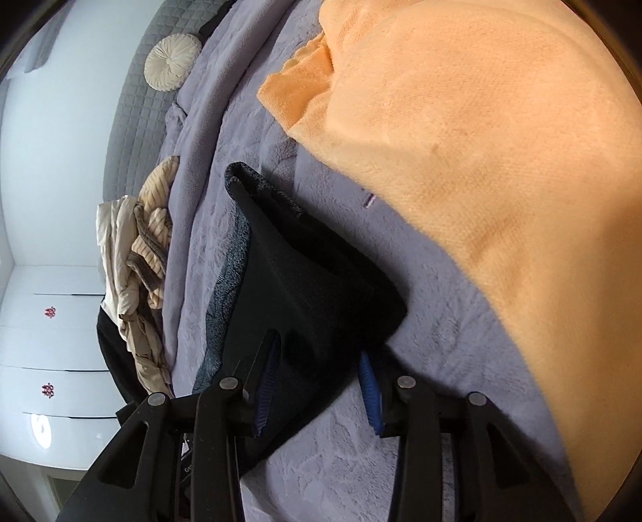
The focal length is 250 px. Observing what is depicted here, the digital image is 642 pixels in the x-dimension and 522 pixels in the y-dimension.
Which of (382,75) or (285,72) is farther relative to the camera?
(285,72)

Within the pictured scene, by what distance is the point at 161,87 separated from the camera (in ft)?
2.843

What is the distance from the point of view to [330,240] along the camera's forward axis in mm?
118

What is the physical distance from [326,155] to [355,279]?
62 mm

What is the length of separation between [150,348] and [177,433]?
2.202 ft

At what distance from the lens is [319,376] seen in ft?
0.379

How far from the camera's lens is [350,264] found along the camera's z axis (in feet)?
0.344

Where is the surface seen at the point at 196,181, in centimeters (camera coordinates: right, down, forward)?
(-15.2, -11.6, 27.2)

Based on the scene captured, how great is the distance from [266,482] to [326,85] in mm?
330

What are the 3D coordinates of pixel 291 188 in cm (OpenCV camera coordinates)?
(-1.6, -5.5, 15.2)

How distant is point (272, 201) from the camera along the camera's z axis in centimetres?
13.9

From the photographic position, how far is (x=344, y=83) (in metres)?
0.092

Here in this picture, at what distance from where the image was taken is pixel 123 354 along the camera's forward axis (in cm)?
55.6

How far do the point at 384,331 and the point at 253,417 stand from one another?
61 mm

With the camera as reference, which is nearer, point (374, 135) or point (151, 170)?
point (374, 135)

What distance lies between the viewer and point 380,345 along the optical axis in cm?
10.1

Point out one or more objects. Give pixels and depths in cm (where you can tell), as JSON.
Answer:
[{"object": "grey quilted headboard", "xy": [133, 113], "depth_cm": 95.0}, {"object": "round cream cushion", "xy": [173, 60]}, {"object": "lilac plush blanket", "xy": [447, 341], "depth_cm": 7.5}, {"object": "pale wall", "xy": [52, 141]}]

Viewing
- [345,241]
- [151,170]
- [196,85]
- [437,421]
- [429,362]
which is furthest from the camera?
[151,170]
